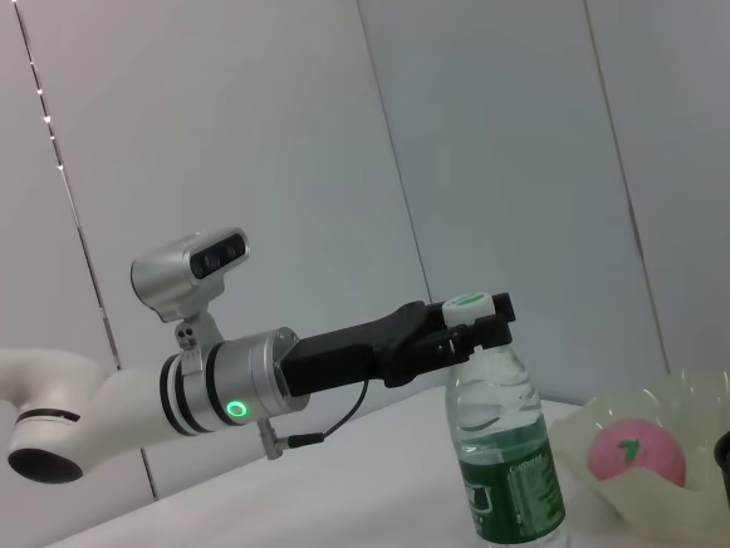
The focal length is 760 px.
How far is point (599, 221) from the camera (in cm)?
71.6
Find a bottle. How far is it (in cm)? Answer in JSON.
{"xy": [498, 429], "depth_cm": 47.2}
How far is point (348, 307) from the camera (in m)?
0.972
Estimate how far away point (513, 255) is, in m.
0.843
